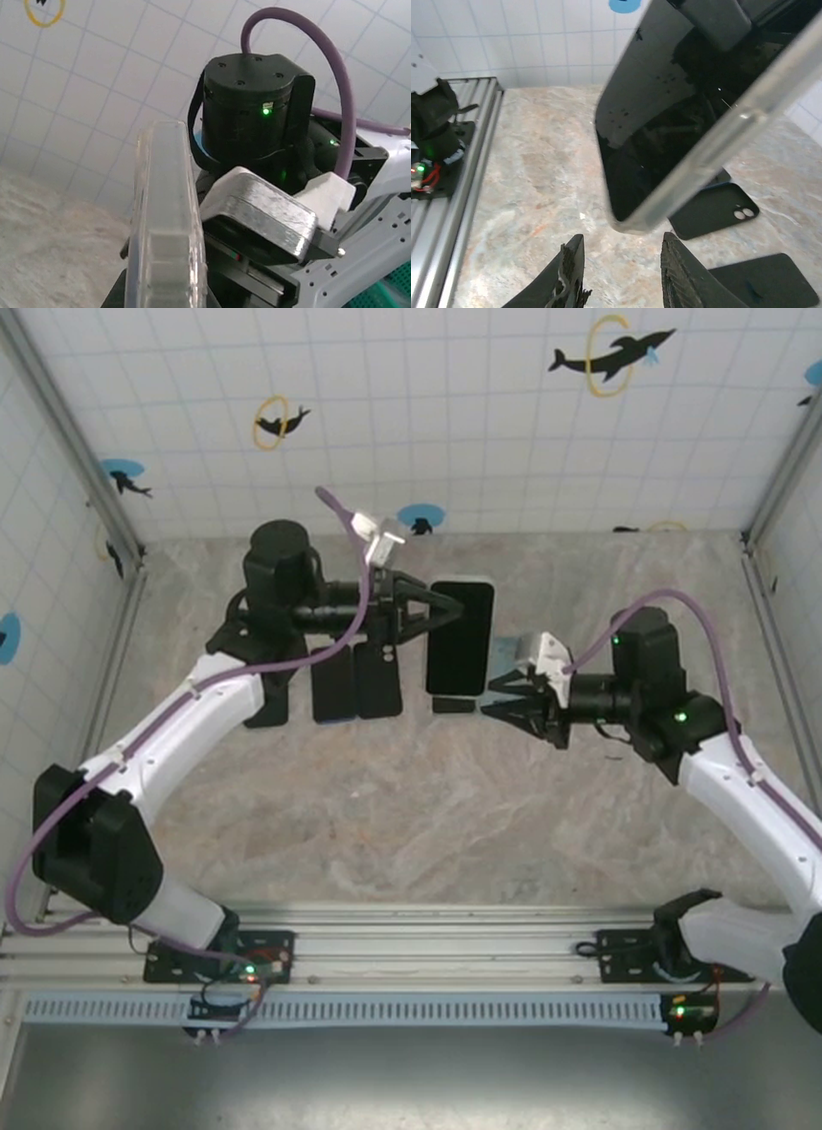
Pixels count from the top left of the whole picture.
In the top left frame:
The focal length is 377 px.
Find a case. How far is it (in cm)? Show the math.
Position in the image: (164, 253)
Edges: (128, 252), (204, 254)
Apparent size = √((204 - 128)² + (254 - 252)²) = 76 px
Real size ≈ 1.3 cm
Depth = focal length × real size / apparent size = 377 × 1.3 / 76 = 6.4 cm
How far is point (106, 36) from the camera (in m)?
0.65
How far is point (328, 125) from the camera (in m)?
0.32
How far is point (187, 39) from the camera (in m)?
0.65
